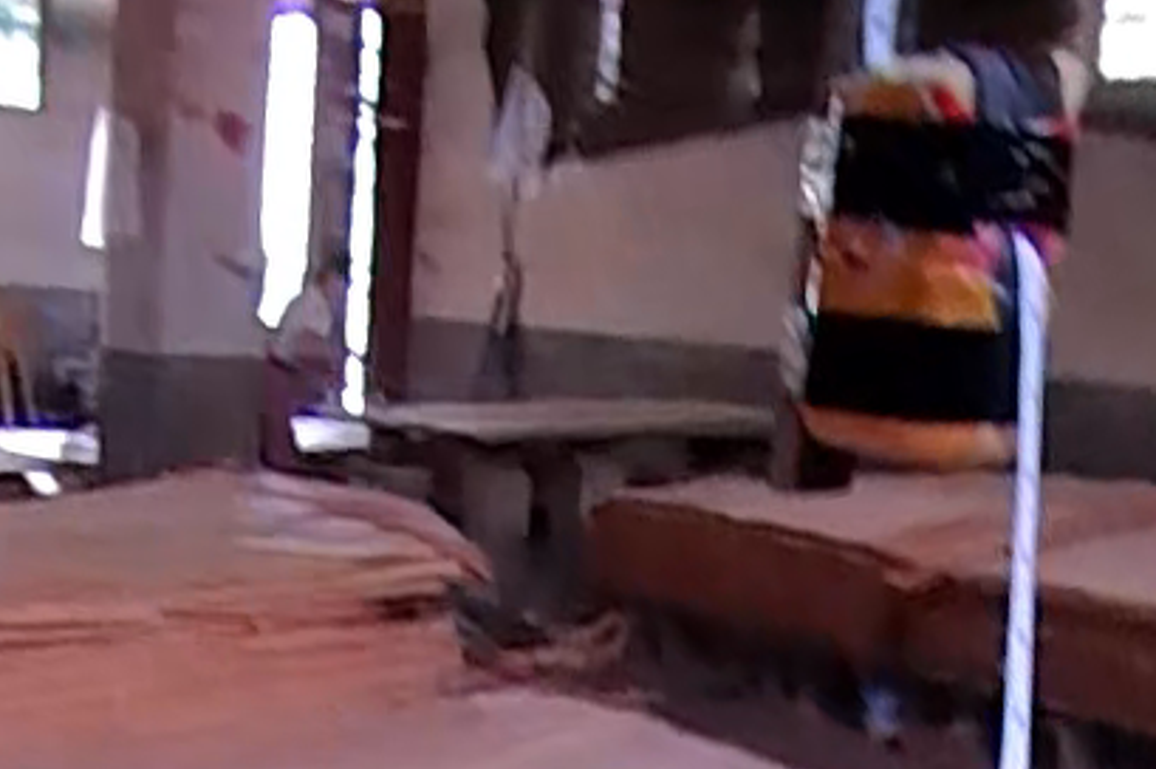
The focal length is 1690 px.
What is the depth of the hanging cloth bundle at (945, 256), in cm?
68.6
